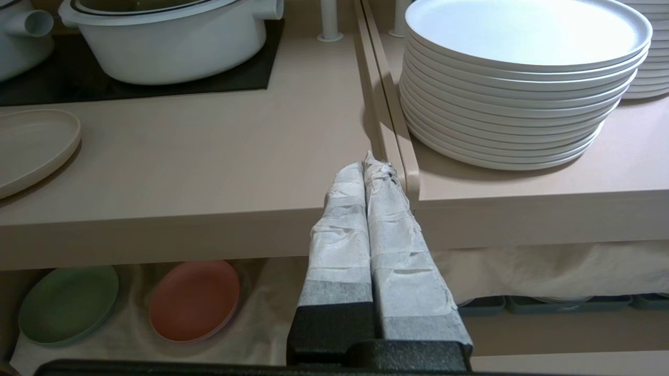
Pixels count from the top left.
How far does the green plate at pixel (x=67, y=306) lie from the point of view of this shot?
28.8 in
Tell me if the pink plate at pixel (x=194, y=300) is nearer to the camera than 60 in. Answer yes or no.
Yes
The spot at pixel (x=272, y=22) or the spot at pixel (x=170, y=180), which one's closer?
The spot at pixel (x=170, y=180)
